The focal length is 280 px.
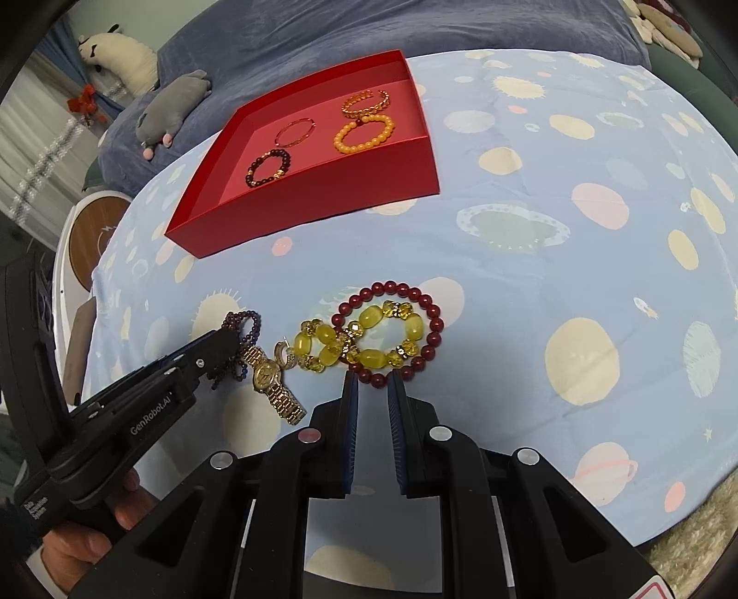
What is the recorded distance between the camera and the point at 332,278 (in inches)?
7.23

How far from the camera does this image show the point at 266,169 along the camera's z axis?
27.2 cm

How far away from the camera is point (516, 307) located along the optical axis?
139 millimetres

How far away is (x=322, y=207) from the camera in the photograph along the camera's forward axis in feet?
0.639

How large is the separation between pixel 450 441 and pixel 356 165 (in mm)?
156

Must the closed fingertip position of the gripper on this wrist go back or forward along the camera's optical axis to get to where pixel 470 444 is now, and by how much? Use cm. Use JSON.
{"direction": "back", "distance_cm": 5.8}

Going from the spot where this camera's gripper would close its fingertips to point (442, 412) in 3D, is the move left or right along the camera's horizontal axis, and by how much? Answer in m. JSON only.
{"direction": "right", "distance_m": 0.034}

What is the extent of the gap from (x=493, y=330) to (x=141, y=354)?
0.326 m

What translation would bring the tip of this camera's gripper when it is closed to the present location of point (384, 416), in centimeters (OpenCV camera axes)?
(0.6, 1.8, 1.1)

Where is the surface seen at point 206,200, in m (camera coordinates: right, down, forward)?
(-0.179, -0.120, 0.258)

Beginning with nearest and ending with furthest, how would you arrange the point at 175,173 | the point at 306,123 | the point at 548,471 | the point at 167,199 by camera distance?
the point at 548,471 < the point at 306,123 < the point at 167,199 < the point at 175,173

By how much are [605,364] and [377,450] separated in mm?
129

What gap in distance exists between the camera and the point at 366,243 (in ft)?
0.609

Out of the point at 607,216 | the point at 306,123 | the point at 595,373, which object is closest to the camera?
the point at 595,373

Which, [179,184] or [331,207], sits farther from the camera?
[179,184]

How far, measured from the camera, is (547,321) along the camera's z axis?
13.0cm

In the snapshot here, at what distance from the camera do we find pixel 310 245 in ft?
0.662

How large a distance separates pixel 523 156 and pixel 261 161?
0.893ft

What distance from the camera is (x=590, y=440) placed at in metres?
0.099

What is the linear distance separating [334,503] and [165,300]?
0.258m

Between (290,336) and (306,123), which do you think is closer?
(290,336)

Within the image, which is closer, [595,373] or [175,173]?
[595,373]

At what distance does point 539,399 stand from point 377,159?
0.160 meters

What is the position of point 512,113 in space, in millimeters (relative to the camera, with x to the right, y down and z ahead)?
(134, -187, 199)

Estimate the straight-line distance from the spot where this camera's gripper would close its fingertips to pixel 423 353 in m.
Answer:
0.033

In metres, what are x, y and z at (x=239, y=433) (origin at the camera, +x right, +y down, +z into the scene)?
(-0.087, 0.081, 0.162)

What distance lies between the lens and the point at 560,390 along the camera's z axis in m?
0.115
